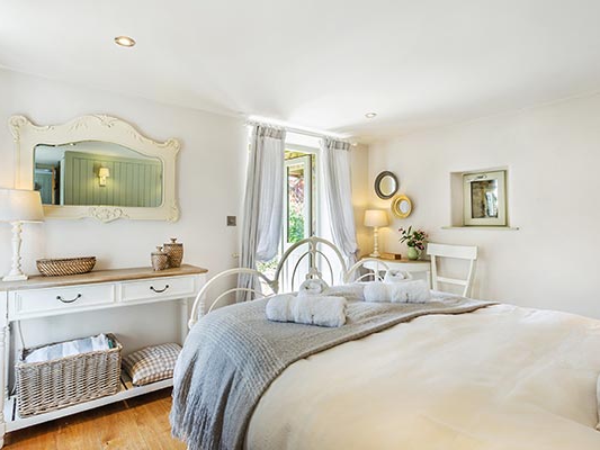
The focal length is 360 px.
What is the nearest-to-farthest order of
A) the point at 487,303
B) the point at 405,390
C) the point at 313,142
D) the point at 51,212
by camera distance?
the point at 405,390 → the point at 487,303 → the point at 51,212 → the point at 313,142

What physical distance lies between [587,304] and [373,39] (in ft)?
8.78

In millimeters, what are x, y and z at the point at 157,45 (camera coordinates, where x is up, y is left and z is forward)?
(1046, 830, 2105)

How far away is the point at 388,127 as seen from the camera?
3.80m

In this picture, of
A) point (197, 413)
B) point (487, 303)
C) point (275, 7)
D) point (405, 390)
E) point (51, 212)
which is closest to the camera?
point (405, 390)

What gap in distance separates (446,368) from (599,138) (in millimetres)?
2735

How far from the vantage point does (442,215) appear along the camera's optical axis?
12.3 feet

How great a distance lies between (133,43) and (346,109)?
179 cm

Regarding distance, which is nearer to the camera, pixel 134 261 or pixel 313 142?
pixel 134 261

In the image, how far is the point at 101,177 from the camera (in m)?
2.78

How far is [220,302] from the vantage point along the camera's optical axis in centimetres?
326

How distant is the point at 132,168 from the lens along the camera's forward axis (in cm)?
291

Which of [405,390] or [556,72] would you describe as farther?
[556,72]

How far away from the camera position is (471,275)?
3288mm

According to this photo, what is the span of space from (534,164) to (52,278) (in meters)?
3.83

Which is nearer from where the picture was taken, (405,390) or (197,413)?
(405,390)

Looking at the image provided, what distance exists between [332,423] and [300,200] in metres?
3.36

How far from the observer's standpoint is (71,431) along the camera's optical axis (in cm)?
224

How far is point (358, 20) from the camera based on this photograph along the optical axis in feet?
5.95

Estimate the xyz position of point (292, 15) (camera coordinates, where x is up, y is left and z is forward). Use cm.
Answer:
(105, 4, 178)

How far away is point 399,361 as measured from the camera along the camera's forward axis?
119 cm

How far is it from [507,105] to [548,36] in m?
1.22

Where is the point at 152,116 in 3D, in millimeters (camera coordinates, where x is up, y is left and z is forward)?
(904, 1223, 3009)
